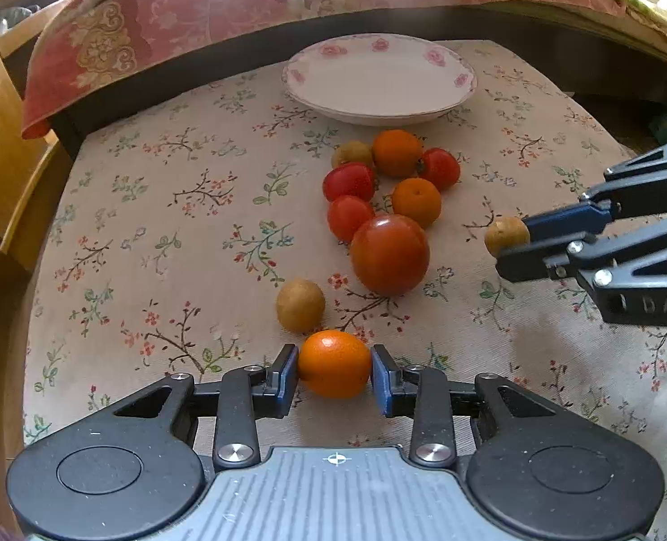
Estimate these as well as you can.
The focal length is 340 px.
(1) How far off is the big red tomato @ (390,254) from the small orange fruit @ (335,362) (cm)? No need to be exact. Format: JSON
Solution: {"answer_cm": 6}
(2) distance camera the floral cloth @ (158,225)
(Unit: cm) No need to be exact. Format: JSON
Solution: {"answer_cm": 23}
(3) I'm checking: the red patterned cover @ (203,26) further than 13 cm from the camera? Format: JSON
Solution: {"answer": true}
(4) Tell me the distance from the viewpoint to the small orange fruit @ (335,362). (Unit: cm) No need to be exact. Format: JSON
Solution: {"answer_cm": 13}
